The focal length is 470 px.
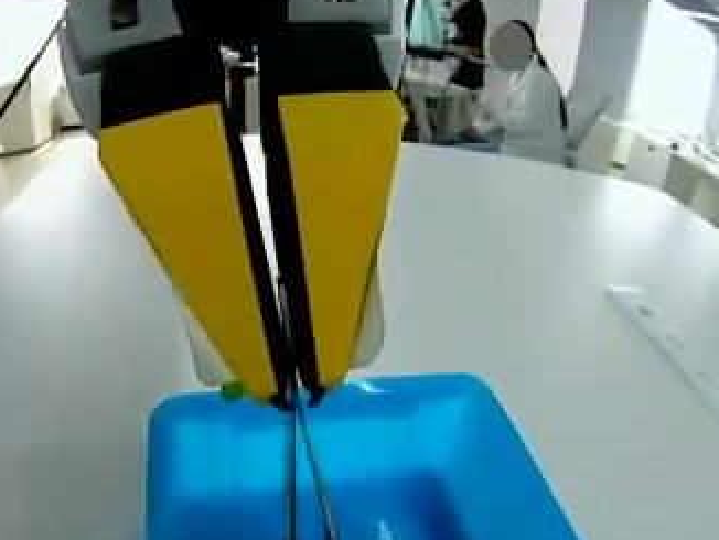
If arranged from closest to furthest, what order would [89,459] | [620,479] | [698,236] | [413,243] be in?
[89,459] → [620,479] → [413,243] → [698,236]

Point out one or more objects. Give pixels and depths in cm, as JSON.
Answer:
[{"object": "blue container", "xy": [490, 492], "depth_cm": 15.0}]

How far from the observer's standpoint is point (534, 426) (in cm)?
22.5

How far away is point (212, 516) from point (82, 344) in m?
0.141

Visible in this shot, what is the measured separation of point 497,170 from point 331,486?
2.043ft

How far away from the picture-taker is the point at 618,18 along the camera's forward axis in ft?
10.365

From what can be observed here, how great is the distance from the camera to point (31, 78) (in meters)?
2.868

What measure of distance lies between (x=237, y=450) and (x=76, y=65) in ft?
0.432

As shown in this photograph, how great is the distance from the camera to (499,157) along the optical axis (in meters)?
0.786

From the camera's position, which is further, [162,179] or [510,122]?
[510,122]

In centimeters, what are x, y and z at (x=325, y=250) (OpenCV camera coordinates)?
(-0.5, -0.3, 7.4)

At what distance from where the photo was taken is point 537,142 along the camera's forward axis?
1.896 meters

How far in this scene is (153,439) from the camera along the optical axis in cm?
12.6

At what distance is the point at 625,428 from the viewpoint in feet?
0.755

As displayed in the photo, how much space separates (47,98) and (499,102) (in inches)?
143.39

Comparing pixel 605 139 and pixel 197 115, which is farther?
pixel 605 139

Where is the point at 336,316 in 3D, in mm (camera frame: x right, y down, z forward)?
(-4, 7, 73)

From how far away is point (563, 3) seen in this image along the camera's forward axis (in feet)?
10.796
